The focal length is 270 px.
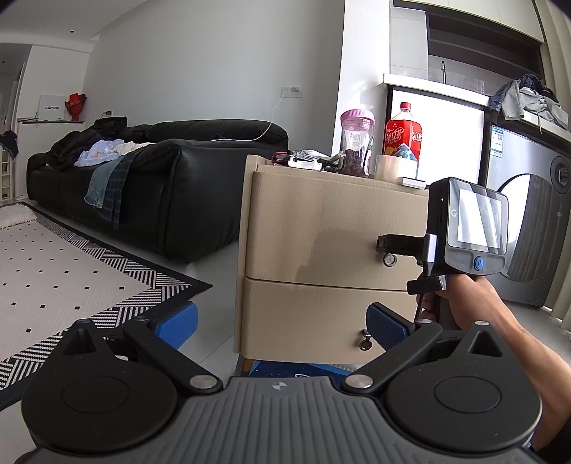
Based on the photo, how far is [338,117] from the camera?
1.25 m

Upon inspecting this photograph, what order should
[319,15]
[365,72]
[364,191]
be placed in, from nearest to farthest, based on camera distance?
[364,191]
[365,72]
[319,15]

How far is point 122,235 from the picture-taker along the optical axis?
1.10 meters

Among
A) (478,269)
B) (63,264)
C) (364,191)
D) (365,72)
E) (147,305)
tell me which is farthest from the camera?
(365,72)

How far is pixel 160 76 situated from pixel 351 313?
2866mm

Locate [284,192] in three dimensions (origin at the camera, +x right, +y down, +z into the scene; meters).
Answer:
(0.004, -0.063, 0.359)

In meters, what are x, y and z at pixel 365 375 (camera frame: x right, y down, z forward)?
(0.023, 0.037, 0.063)

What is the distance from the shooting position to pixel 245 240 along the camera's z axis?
0.39m

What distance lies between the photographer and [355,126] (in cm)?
43.2

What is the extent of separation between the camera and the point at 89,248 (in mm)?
1067

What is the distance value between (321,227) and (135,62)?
335.3cm

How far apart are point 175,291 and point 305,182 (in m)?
0.69

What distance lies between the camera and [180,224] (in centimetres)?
95.0

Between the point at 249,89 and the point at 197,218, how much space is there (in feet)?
4.67

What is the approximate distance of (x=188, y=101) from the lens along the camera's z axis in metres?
2.10

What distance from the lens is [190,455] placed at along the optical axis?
3.5 centimetres

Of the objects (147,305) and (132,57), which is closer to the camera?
(147,305)

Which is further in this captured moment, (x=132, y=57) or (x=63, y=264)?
(x=132, y=57)

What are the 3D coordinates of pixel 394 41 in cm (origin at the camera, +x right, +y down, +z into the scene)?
(70.2, -122.9, 121.2)

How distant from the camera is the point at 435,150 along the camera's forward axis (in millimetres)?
1007

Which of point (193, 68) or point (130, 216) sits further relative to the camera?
point (193, 68)

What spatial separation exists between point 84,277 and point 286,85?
178.9cm

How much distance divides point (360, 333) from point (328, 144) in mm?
1562
